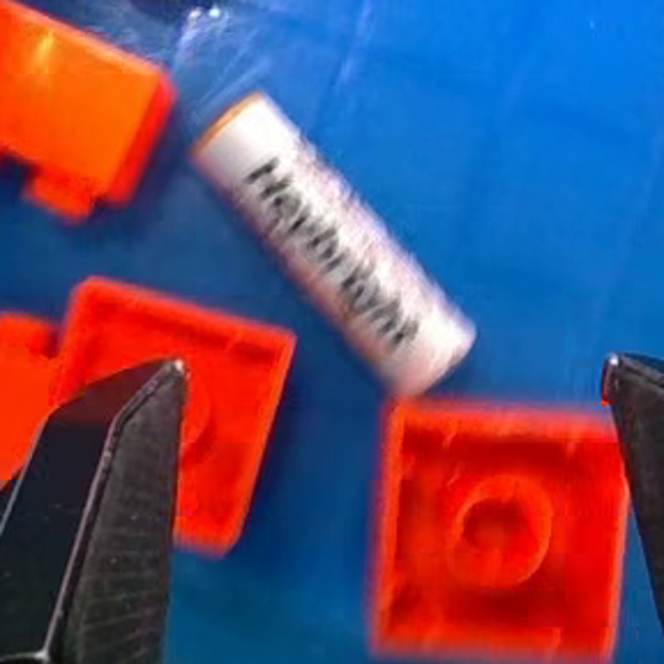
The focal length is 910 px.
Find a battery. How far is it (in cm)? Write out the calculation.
Position in the image: (333, 245)
Edge pixels: (220, 117), (446, 373)
Apparent size = sqrt((446 - 220)^2 + (373 - 117)^2) = 341 px
Actual size: about 5.2 cm
Distance = focal length * actual size / apparent size = 910 * 5.2 / 341 = 13.9 cm
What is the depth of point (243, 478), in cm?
12.9
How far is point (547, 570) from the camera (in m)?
0.13
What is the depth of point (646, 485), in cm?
9.3
